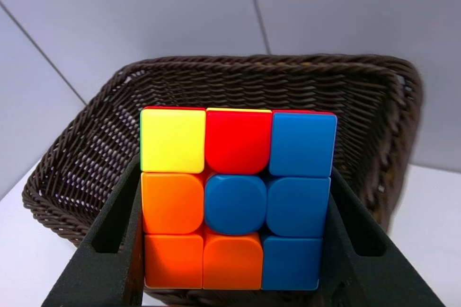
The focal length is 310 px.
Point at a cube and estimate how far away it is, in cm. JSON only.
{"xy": [234, 198], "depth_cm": 9.6}
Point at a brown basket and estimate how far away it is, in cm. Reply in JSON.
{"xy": [253, 71], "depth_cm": 25.8}
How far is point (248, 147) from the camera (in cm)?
9.2
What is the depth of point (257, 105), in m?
0.286
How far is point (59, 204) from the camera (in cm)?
29.5
